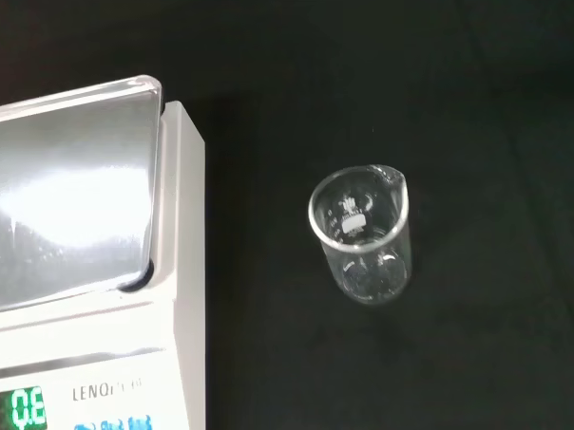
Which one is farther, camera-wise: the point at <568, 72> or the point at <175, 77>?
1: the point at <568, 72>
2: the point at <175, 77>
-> 2
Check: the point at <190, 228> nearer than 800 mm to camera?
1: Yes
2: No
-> 1
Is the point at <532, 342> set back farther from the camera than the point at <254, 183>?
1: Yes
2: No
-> 2
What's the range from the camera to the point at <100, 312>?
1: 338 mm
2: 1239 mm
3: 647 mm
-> 1
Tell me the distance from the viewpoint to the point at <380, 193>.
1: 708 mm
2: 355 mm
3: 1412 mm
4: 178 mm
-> 2
